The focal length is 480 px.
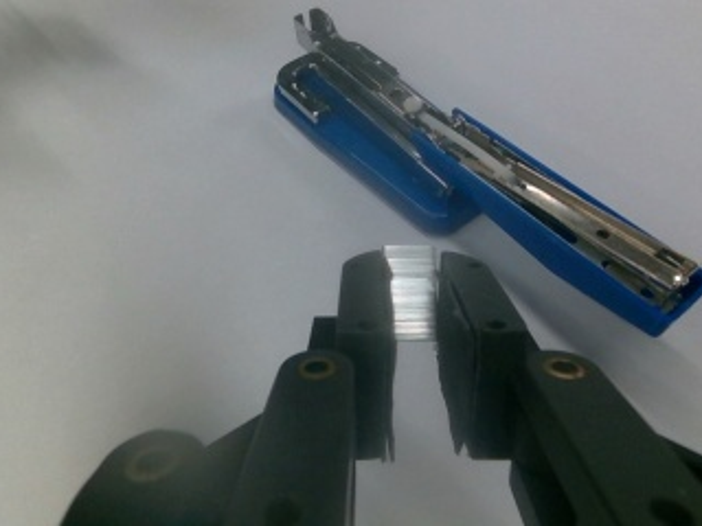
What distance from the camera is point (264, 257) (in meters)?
0.203

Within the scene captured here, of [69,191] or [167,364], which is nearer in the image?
[167,364]

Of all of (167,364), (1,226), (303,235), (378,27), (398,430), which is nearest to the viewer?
(398,430)

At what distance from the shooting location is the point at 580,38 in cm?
26.9

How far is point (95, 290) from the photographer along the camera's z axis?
202 millimetres

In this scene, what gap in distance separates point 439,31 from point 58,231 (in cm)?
23.5

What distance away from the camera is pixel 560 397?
62 mm

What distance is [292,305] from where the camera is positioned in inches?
7.40

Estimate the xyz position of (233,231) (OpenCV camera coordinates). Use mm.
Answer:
(-52, -14, 213)

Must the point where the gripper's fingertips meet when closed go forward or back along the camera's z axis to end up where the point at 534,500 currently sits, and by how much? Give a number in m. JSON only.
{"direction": "back", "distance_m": 0.048}

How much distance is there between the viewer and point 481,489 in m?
0.144

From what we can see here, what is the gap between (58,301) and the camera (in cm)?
20.1

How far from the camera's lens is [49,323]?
0.195 metres

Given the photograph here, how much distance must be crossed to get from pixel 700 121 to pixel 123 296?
0.908ft

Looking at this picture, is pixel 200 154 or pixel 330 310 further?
pixel 200 154

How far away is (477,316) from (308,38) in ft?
0.661

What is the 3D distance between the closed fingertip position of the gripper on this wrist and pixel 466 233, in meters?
0.096

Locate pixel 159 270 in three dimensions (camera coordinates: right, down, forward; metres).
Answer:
(-0.081, 0.003, 0.204)

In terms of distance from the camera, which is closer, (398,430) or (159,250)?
(398,430)

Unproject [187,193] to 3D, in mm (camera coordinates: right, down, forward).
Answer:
(-77, -33, 229)

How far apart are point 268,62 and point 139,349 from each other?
0.185 m

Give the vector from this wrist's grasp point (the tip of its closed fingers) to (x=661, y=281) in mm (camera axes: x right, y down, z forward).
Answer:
(77, -1, 22)

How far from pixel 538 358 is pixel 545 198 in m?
0.105

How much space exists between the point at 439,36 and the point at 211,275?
19.8 cm

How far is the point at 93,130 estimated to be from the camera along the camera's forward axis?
0.264 meters

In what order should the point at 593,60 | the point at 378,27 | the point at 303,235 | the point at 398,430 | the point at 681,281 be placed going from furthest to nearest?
1. the point at 378,27
2. the point at 593,60
3. the point at 303,235
4. the point at 398,430
5. the point at 681,281

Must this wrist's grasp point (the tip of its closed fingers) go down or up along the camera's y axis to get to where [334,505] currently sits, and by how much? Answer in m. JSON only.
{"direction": "down", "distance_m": 0.018}
